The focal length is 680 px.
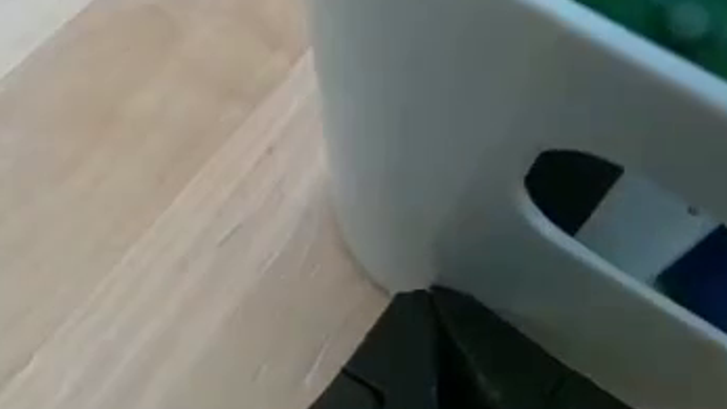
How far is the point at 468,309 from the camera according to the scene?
97 mm

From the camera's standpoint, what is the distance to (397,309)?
0.097 metres

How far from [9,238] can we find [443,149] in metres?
0.090

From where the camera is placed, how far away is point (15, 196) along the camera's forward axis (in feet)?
0.428

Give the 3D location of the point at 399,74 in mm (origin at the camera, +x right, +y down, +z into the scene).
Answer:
(4, -14, 74)

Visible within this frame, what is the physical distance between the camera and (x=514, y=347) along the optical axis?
82 millimetres

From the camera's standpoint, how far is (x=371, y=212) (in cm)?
10.4

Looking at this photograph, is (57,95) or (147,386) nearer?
(147,386)

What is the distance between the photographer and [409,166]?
0.087 metres

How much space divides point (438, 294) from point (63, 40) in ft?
0.338

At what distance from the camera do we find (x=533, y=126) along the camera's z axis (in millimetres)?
68

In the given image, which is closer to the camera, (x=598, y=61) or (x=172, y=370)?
(x=598, y=61)

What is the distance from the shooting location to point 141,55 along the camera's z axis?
0.149m

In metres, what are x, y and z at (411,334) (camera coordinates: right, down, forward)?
(0.006, 0.017, 0.087)

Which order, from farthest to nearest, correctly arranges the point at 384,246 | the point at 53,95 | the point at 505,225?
the point at 53,95 → the point at 384,246 → the point at 505,225

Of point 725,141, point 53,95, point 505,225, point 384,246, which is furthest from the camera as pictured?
point 53,95

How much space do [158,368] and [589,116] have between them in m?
0.087

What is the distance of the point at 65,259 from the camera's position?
12.6cm

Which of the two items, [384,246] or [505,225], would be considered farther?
[384,246]

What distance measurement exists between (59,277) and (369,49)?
8.1cm

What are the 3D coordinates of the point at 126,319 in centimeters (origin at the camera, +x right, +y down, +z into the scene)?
(-4.2, 2.1, 12.1)

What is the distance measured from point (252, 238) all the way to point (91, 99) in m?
0.047

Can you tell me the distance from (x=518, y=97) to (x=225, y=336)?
3.02 inches
